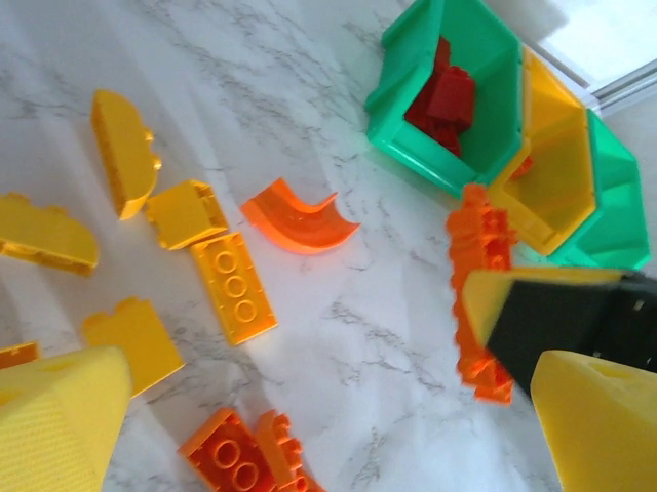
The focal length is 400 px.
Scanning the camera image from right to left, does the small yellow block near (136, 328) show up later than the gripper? yes
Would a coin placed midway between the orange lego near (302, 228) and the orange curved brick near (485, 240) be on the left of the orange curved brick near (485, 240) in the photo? yes
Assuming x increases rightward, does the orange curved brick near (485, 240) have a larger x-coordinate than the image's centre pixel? yes
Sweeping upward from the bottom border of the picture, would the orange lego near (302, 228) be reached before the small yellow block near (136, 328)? no
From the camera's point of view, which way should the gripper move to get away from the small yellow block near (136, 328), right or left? right
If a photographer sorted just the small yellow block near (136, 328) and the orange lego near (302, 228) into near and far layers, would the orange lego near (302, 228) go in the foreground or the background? the background
